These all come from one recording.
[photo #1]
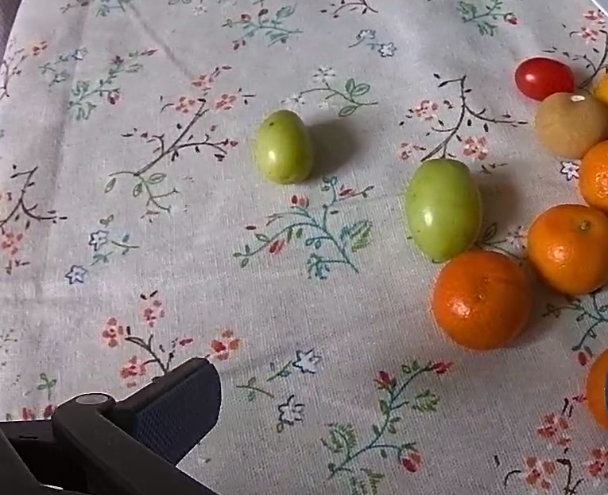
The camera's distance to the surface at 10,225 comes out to 24.5 cm.
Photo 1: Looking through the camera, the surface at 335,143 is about 24.6 cm away.
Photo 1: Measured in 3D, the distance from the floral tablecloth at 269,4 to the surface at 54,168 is 14.0 cm.
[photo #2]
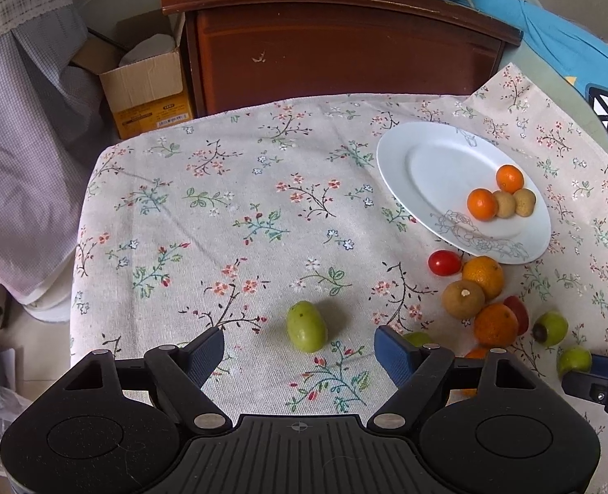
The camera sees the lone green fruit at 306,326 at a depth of 16.8 cm.
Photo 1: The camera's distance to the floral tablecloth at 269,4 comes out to 29.8 cm.
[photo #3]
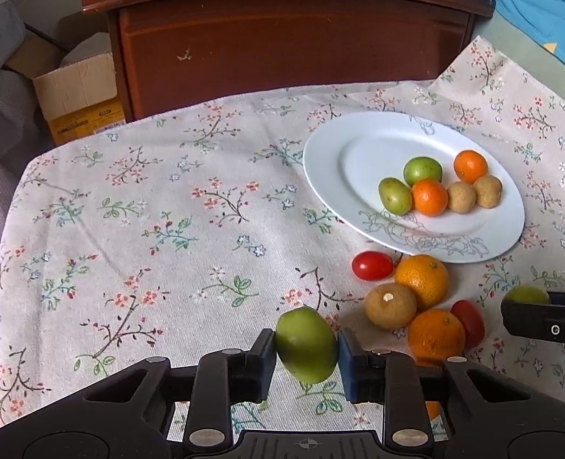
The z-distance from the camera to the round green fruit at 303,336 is 13.8 cm.
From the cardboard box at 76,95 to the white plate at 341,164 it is 38.2 cm.
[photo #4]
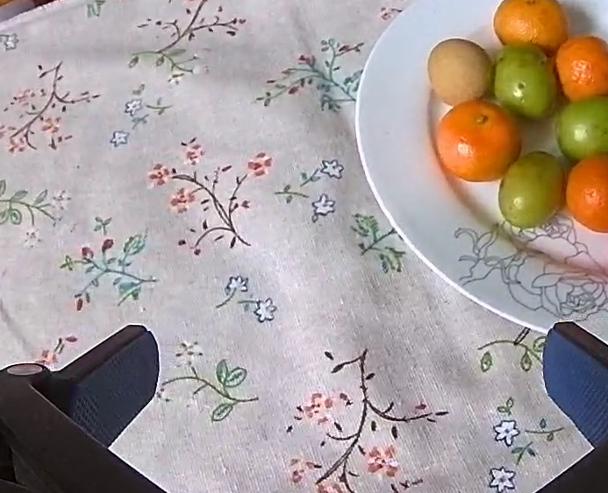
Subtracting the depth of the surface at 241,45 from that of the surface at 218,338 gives -6.9 cm.
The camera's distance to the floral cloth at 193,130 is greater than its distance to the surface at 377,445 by 7.4 cm.
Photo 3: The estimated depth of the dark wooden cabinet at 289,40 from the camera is 33.9 cm.
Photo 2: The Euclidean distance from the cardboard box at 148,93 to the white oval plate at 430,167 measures 39.8 cm.
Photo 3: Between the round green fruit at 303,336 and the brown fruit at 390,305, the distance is 6.5 cm.
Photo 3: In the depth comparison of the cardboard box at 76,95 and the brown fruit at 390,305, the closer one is the brown fruit.
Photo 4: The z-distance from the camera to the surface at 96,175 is 28.3 cm.
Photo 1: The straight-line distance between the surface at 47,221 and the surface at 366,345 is 15.0 cm.
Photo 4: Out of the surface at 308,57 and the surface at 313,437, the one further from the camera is the surface at 308,57.
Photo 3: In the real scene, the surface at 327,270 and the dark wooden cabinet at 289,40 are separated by 26.3 cm, point to point.
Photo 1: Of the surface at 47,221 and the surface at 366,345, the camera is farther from the surface at 47,221.
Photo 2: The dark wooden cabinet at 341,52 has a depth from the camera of 30.7 cm.
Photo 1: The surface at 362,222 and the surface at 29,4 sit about 27.5 cm from each other.
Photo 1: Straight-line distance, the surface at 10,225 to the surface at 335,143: 15.1 cm.
